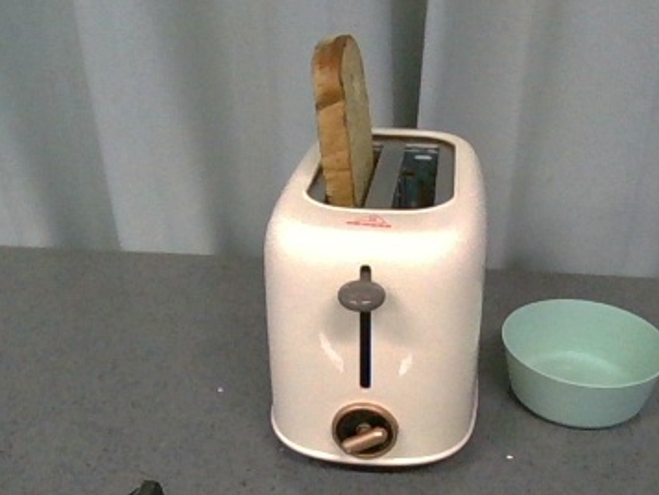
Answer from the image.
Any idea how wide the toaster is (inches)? 4.8
